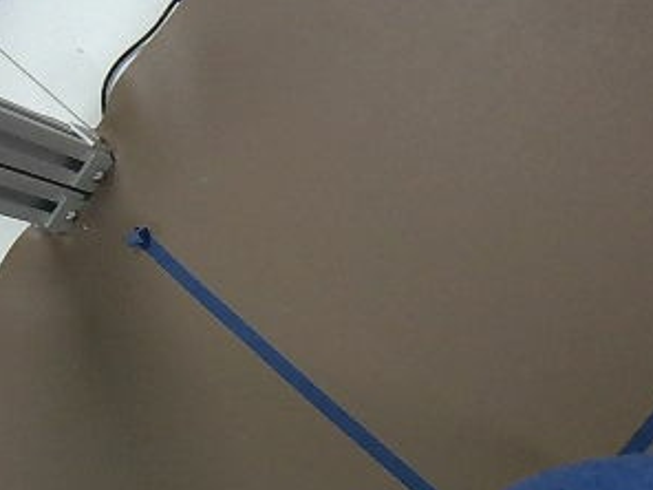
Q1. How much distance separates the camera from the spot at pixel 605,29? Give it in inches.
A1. 22.6 in.

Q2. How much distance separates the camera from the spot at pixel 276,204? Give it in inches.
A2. 25.2 in.

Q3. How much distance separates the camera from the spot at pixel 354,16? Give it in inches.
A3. 25.1 in.

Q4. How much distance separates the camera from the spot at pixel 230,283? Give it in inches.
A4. 25.4 in.

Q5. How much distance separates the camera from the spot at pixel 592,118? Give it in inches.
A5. 22.4 in.

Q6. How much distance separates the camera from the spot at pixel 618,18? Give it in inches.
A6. 22.5 in.

